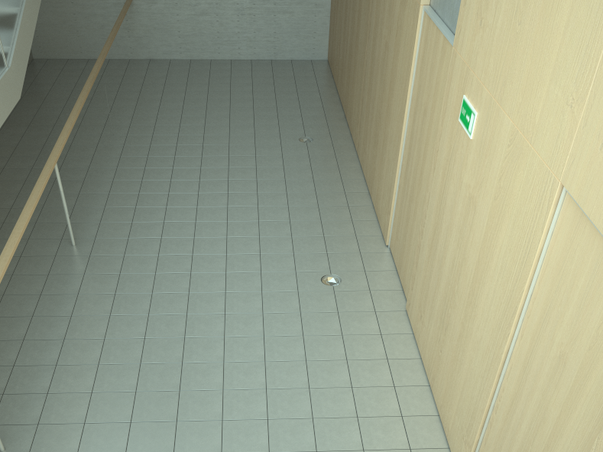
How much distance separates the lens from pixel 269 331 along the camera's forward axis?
17.6 feet

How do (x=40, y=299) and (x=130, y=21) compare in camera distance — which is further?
(x=130, y=21)

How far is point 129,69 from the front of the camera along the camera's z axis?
1109 centimetres

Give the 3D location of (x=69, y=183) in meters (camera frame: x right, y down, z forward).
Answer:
(-2.58, -0.44, 7.61)

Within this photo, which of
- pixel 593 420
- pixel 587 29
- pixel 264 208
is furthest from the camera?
pixel 264 208

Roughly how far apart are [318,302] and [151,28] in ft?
23.4

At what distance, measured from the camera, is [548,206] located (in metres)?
3.10

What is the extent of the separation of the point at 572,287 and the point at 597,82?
30.6 inches

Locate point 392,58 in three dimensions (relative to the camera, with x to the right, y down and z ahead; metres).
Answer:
(0.82, -1.44, 6.64)

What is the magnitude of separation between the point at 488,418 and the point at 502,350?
18.4 inches

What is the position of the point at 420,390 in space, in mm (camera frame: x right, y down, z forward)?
(901, 1196, 4771)

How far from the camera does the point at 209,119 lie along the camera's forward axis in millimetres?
9395

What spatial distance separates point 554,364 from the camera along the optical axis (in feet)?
9.61

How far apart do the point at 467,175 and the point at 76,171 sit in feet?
16.8

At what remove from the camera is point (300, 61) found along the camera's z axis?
11.7 m

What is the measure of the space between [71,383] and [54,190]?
10.8ft

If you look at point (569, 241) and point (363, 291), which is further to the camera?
point (363, 291)

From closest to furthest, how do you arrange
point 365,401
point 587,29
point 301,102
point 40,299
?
point 587,29 < point 365,401 < point 40,299 < point 301,102

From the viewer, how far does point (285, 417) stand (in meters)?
4.46

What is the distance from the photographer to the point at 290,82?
35.3 feet

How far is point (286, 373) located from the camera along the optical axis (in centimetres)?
489

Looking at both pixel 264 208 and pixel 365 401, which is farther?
pixel 264 208

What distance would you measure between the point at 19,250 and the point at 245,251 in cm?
216
